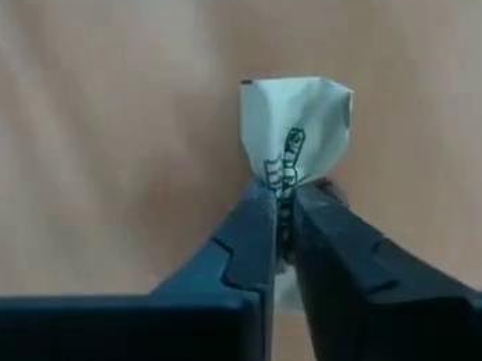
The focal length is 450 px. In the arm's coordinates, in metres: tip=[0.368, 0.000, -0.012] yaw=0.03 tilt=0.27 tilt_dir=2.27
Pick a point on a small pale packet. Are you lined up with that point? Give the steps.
Small pale packet: pixel (296, 134)
Where the gripper would land: (285, 198)
Gap right in the image ≈ 0.003 m
Gap up in the image ≈ 0.017 m
Image right, in the arm's axes = (cos(yaw), sin(yaw)) = (cos(0.03), sin(0.03)) = (1.000, 0.030)
Image up, in the arm's axes = (-sin(yaw), cos(yaw)) = (-0.030, 1.000)
Move = gap right × image right + gap up × image up = 0.003 × (1.000, 0.030) + 0.017 × (-0.030, 1.000) = (0.002, 0.017) m
Goal = tip + move = (0.368, 0.000) + (0.002, 0.017) = (0.370, 0.017) m
Length of the move = √(0.002² + 0.017²) = 0.017 m
Lined up (within 0.02 m)? 0.017 < 0.02, so yes
